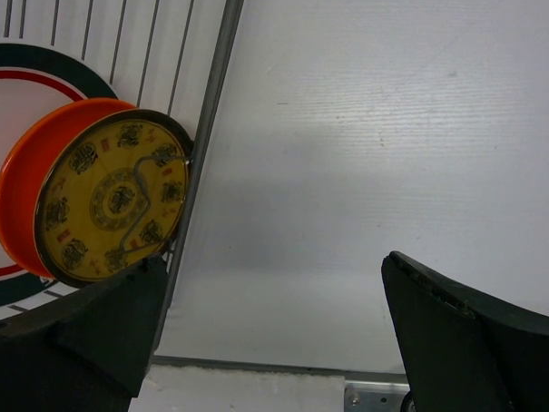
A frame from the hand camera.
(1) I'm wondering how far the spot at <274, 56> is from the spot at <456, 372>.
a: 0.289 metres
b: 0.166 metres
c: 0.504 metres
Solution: a
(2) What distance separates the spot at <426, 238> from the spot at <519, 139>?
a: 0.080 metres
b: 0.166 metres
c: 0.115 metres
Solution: c
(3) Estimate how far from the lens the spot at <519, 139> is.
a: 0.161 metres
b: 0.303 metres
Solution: b
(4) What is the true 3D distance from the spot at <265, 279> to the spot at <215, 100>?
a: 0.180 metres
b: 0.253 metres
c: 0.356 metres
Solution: a
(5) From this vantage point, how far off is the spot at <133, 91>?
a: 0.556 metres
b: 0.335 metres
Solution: b
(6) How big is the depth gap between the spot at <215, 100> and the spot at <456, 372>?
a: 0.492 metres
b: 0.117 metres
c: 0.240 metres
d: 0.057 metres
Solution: c
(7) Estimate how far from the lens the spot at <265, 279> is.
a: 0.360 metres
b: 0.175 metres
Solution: a
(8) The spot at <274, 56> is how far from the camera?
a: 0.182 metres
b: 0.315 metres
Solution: b
